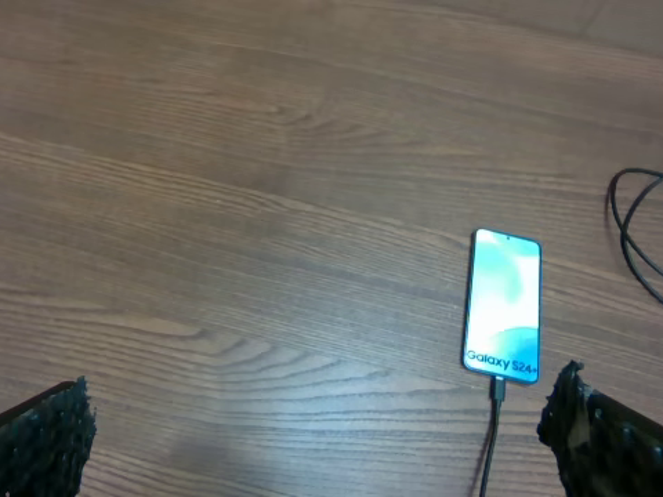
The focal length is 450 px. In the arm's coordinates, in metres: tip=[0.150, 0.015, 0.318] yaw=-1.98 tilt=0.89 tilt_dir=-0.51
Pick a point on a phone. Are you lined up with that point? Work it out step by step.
Phone: pixel (503, 315)
Going straight down, the gripper lands at: (257, 440)
Offset right in the image ≈ 0.243 m
Offset up in the image ≈ 0.120 m
Image right, in the arm's axes = (cos(yaw), sin(yaw)) = (cos(-1.98), sin(-1.98)) = (-0.398, -0.917)
Image up, in the arm's axes = (-sin(yaw), cos(yaw)) = (0.917, -0.398)
Move = offset right × image right + offset up × image up = 0.243 × (-0.398, -0.917) + 0.120 × (0.917, -0.398) = (0.013, -0.271) m
Goal = tip + move = (0.150, 0.015) + (0.013, -0.271) = (0.163, -0.256) m
Distance to move = √(0.013² + (-0.271)²) = 0.271 m
Lined up (within 0.02 m)? 0.271 ≥ 0.02, so no
